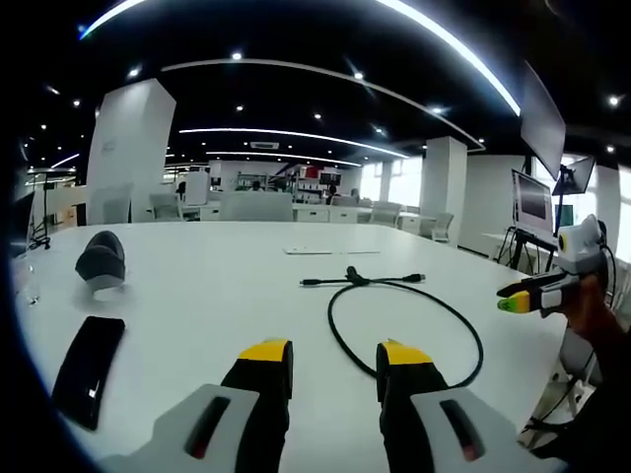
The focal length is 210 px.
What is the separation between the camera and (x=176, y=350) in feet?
0.517

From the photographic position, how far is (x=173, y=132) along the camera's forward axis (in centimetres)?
371.3

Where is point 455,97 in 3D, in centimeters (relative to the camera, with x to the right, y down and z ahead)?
(198.8, -231.1, 224.5)

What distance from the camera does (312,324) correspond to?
10.06 inches

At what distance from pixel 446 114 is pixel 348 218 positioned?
2792mm

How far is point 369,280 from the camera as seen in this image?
402mm

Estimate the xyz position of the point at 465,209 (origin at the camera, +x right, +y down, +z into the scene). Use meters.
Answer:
(3.523, -0.853, 4.517)

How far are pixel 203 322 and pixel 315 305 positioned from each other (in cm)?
16.6

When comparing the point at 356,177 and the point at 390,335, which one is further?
the point at 356,177

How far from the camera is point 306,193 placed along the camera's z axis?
5.714 metres

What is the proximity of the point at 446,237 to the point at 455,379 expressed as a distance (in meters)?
3.990

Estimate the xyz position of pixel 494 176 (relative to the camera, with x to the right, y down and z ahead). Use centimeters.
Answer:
(398.5, -158.6, 368.1)

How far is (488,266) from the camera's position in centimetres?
56.3

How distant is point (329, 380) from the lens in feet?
0.536

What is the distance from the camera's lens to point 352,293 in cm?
35.8

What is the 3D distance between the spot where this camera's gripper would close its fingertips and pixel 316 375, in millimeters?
90

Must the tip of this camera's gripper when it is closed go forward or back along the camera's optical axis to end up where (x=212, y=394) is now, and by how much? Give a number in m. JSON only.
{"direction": "back", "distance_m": 0.074}

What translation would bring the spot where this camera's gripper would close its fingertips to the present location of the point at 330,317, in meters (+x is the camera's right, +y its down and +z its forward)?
(0.004, 0.050, 0.141)

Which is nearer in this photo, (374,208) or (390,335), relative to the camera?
(390,335)

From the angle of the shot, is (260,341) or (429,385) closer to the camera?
(429,385)

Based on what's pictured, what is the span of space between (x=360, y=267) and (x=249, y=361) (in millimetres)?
433

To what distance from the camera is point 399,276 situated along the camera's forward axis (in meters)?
0.452

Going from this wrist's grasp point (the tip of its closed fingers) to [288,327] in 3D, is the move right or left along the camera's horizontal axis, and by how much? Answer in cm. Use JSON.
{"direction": "left", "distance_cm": 5.0}

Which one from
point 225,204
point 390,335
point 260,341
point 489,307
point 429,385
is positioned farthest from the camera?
point 225,204

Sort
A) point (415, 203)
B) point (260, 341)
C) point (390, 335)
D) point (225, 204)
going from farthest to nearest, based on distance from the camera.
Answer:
point (415, 203) → point (225, 204) → point (390, 335) → point (260, 341)

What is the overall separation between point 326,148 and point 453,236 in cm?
432.4

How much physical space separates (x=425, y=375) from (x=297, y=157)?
20.536 feet
